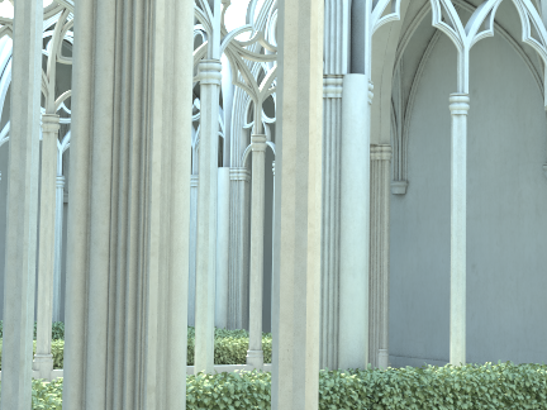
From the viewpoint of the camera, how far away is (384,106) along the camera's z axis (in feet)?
59.4

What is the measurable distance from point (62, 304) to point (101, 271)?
23.5 m

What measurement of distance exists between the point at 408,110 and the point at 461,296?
11.7 metres

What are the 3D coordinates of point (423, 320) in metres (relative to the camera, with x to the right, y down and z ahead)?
(3.14, 2.42, 23.46)

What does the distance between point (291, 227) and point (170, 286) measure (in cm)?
161

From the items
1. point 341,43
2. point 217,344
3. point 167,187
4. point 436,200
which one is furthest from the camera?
point 436,200

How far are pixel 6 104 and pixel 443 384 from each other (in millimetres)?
19095

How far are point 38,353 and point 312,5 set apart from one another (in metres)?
11.5

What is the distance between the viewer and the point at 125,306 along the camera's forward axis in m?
5.62

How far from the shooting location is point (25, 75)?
24.0 feet

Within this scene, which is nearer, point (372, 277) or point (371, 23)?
point (371, 23)

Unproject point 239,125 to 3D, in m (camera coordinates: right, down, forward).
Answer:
(-0.66, -1.55, 22.01)

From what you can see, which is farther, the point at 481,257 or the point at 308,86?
the point at 481,257

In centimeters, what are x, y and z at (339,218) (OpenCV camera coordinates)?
(71, 14, 1204)

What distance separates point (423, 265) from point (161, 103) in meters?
18.4

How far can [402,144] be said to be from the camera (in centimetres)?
2428

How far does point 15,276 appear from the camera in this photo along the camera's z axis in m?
7.24

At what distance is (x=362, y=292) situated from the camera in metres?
11.9

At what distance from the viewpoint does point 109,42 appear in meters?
5.75

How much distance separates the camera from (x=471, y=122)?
73.9 feet

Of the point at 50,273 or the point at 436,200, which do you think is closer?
the point at 50,273

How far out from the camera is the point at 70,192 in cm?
575

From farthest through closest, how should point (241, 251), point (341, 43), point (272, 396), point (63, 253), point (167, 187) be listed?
point (63, 253), point (241, 251), point (341, 43), point (167, 187), point (272, 396)
